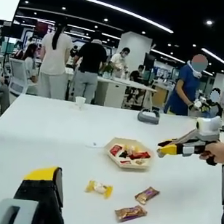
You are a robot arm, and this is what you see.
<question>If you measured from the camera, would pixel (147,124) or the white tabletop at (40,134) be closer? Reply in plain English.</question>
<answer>The white tabletop at (40,134).</answer>
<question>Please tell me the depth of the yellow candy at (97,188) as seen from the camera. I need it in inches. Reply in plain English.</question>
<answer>Roughly 16.3 inches from the viewpoint.</answer>
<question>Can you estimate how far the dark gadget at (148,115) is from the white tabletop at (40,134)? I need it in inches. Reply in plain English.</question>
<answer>Looks like 30.7 inches.</answer>
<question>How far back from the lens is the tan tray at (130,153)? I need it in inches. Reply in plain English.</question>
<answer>25.1 inches or so.</answer>
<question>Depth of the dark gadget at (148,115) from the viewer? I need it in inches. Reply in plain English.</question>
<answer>Maybe 44.6 inches.</answer>
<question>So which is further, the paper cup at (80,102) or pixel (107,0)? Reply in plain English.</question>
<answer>Pixel (107,0) is the more distant one.</answer>
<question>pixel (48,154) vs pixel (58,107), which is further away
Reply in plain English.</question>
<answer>Pixel (58,107) is the more distant one.</answer>
